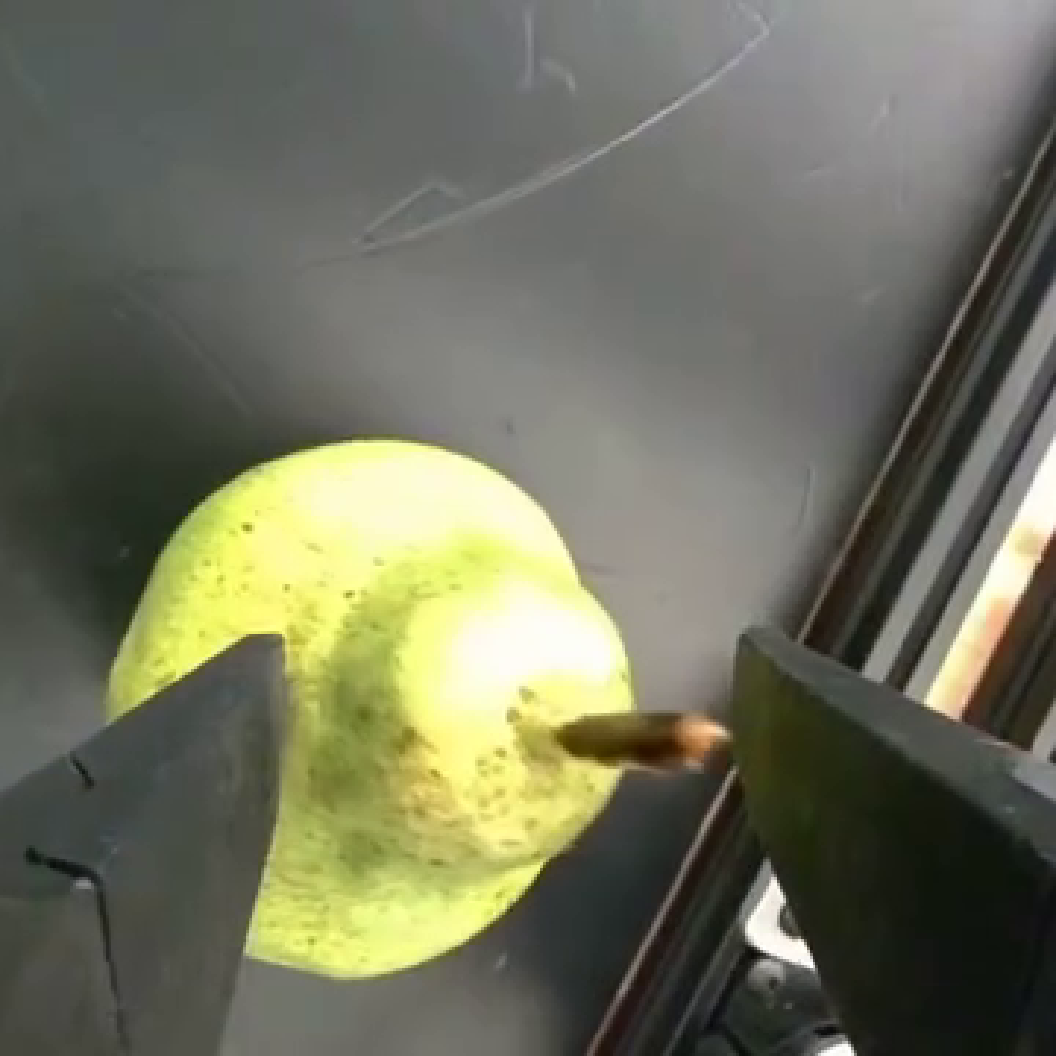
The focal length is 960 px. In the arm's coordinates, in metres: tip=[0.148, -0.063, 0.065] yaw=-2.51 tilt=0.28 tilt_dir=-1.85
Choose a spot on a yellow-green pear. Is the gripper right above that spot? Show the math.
Yellow-green pear: pixel (385, 690)
Going straight down, the gripper lands at: (530, 685)
Gap right in the image: about -0.018 m
Gap up in the image: about 0.003 m
Image right, in the arm's axes = (cos(yaw), sin(yaw)) = (cos(-2.51), sin(-2.51)) = (-0.807, -0.590)
Image up, in the arm's axes = (-sin(yaw), cos(yaw)) = (0.590, -0.807)
Move = gap right * image right + gap up * image up = -0.018 * (-0.807, -0.590) + 0.003 * (0.590, -0.807) = (0.016, 0.008) m
Goal = tip + move = (0.148, -0.063) + (0.016, 0.008) = (0.164, -0.055) m
Distance to move = sqrt(0.016^2 + 0.008^2) = 0.018 m
Lined up (within 0.02 m)? 0.018 < 0.02, so yes
